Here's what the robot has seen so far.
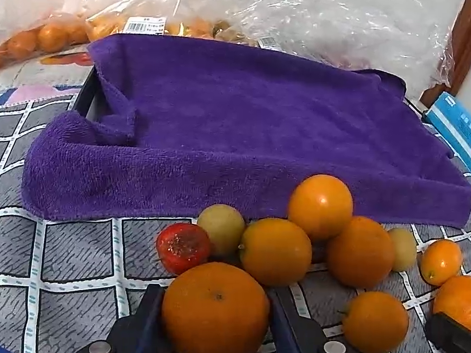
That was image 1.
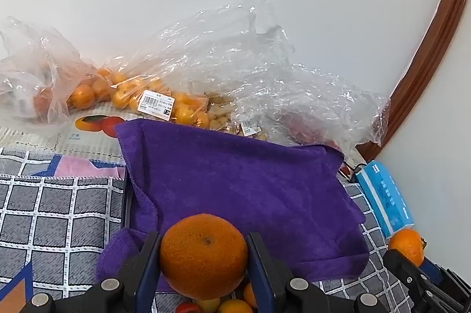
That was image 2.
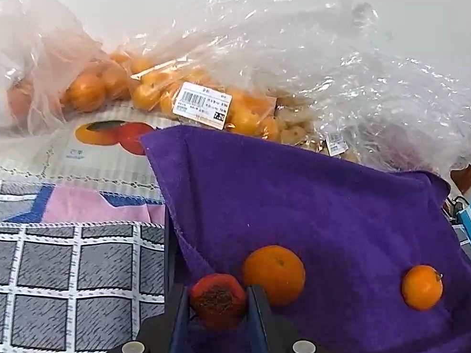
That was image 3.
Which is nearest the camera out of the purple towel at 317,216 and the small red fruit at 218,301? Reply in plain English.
Pretty sure it's the small red fruit.

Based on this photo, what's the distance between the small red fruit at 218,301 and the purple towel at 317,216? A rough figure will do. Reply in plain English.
Around 7 in, point to point.

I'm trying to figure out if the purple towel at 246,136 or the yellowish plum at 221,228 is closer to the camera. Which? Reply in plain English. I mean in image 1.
Going with the yellowish plum.

